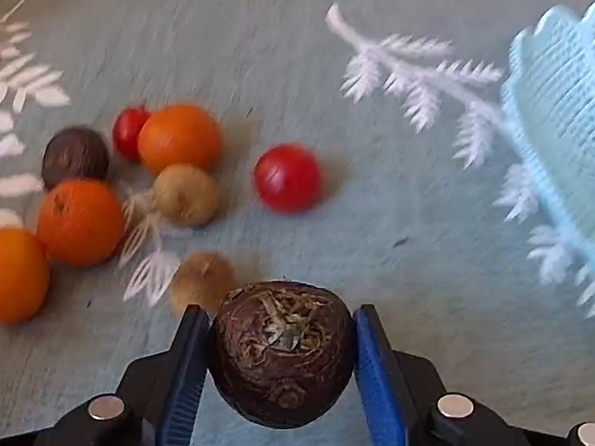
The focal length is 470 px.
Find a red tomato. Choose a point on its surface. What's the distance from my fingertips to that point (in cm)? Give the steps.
Where the fingertips would meet: at (279, 332), depth ≈ 12.9 cm
Red tomato: at (287, 171), depth ≈ 19.0 cm
Forward = object depth - fingertip depth = 19.0 - 12.9 = 6.1 cm
Right of the fingertips ≈ 0.4 cm
Down from the fingertips ≈ -4.9 cm
Straight-line distance = √(forward² + right² + down²) = √(6.1² + 0.4² + (-4.9)²) = 7.8 cm
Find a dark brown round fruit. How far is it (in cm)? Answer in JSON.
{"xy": [283, 340], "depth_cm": 10.5}
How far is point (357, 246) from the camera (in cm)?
18.5
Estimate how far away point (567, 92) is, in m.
0.19
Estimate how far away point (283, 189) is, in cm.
19.1
